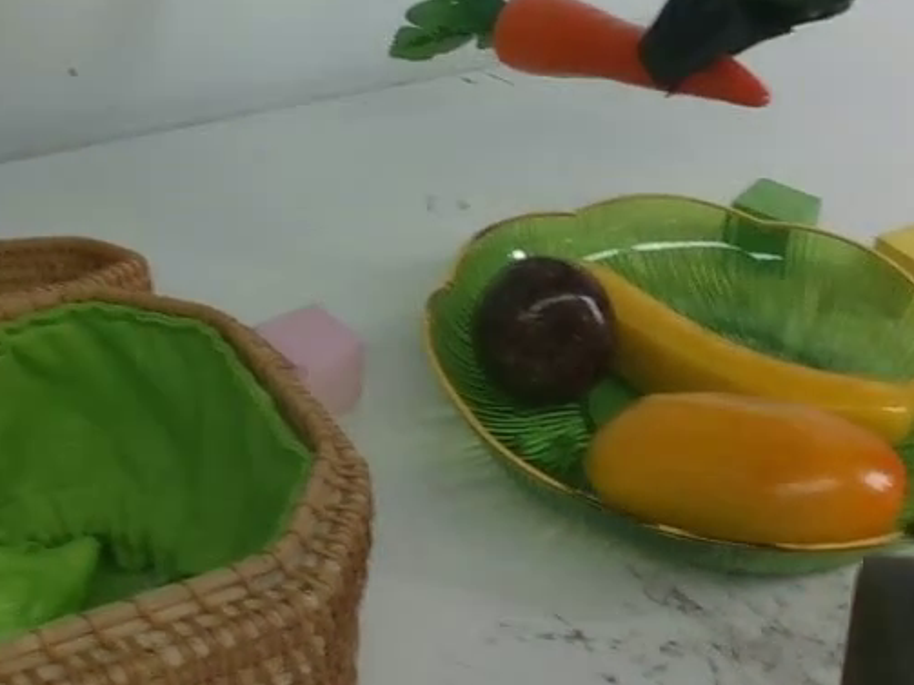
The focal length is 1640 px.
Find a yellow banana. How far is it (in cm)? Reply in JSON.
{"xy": [671, 357], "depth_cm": 67.9}
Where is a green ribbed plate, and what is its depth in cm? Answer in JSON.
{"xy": [793, 287], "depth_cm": 76.1}
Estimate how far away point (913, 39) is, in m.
1.115
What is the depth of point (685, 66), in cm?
71.7
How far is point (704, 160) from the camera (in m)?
0.935
